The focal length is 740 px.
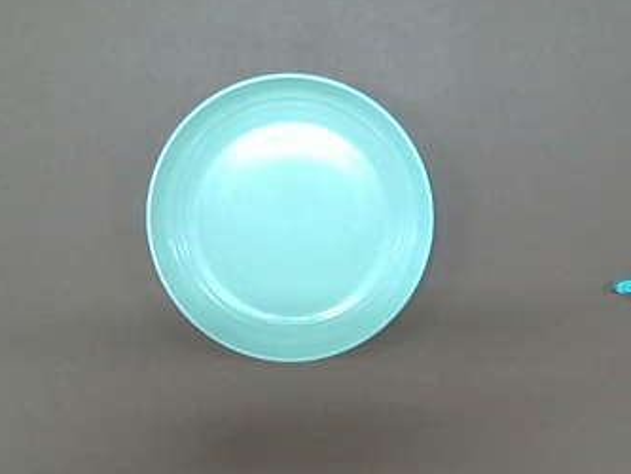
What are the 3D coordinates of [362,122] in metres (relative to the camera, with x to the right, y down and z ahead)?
(0.032, -0.077, 0.513)

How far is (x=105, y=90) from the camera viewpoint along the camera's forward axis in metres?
0.53

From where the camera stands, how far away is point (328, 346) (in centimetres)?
52.2

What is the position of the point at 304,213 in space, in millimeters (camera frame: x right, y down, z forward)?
(-8, -16, 528)

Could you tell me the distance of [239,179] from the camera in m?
0.53

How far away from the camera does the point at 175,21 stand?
52.4 cm

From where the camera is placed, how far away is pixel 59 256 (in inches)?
21.21

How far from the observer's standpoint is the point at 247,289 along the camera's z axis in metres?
0.53

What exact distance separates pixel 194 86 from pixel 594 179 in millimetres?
290

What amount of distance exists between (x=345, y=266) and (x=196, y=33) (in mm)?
193

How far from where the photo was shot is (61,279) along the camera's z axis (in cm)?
54.0

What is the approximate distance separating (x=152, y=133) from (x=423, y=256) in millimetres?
210

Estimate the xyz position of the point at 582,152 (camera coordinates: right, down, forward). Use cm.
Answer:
(18.8, -5.9, 53.0)

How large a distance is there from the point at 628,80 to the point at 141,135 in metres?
0.34

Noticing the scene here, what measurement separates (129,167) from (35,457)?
0.778 feet

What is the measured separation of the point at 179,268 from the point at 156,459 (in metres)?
0.15

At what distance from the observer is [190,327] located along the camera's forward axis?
543 mm

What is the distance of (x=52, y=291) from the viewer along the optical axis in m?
0.54
